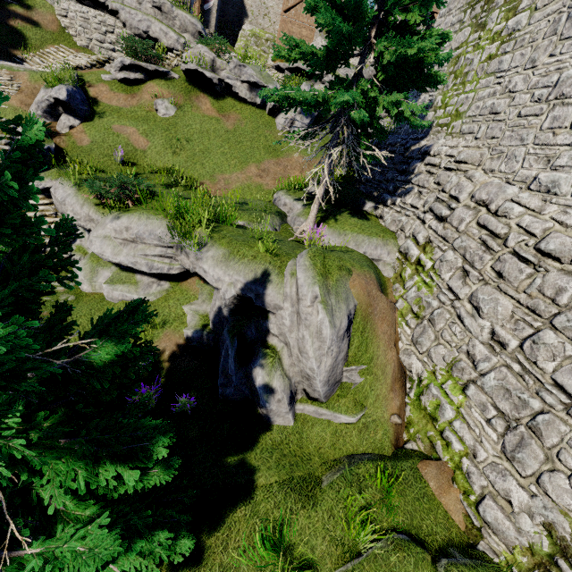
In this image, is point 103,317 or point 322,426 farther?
point 322,426

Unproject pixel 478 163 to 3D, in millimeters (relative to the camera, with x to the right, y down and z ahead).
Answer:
(5017, -3201, 7449)

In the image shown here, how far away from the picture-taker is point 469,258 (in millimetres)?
6445

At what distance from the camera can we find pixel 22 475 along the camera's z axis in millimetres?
2781

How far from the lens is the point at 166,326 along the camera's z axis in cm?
740

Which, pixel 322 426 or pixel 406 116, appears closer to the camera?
pixel 322 426

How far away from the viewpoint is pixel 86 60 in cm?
1659

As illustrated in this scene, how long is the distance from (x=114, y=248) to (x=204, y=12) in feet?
96.3

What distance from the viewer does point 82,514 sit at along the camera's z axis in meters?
2.92

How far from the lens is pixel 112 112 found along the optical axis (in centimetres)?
1440

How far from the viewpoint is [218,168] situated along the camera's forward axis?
14430 mm

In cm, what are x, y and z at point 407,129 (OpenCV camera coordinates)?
(504, -653, 1190)

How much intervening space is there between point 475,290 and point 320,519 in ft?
17.4

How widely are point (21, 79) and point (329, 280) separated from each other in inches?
738

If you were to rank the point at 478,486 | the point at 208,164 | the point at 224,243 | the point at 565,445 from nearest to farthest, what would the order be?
1. the point at 565,445
2. the point at 478,486
3. the point at 224,243
4. the point at 208,164

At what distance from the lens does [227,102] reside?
55.0 ft

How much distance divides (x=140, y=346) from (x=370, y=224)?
8305 millimetres

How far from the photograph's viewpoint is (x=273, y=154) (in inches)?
632

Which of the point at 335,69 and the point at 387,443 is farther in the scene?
the point at 335,69

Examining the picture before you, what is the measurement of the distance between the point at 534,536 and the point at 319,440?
3.54 metres

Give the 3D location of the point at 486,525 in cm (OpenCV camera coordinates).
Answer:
(329, 393, 469)

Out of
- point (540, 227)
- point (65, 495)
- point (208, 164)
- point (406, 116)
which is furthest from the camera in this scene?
point (208, 164)

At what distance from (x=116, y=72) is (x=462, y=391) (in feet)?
67.8
